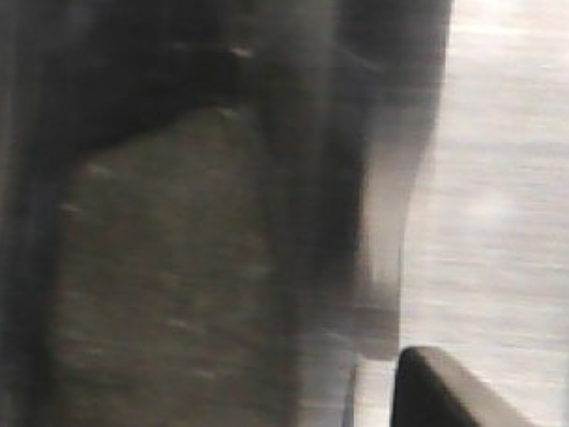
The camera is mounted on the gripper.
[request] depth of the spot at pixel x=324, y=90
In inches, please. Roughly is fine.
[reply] The depth is 5in.
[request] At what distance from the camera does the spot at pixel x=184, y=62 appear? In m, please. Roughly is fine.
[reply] It's roughly 0.13m from the lens.
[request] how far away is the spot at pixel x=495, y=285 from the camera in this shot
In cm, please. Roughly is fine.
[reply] Somewhere near 14cm.
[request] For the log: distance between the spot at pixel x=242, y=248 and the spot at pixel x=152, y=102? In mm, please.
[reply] It's about 25mm.
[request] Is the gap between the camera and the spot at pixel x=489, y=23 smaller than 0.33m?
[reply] yep
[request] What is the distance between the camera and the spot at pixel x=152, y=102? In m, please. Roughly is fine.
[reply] About 0.13m from the camera.
